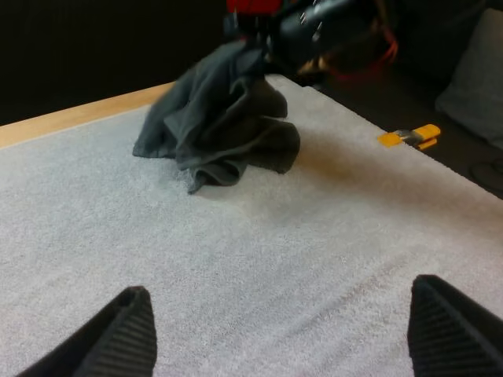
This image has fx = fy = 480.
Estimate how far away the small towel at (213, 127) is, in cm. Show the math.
Physical size ≈ 19.4 cm
Edges: (152, 157), (282, 95)
Size in pixels = sqrt((282 - 152)^2 + (157 - 95)^2) = 144 px
Distance = focal length * physical size / size in pixels = 480 * 19.4 / 144 = 64.7 cm
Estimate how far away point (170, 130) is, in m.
0.61
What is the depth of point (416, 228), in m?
0.60
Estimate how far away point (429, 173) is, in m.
0.69
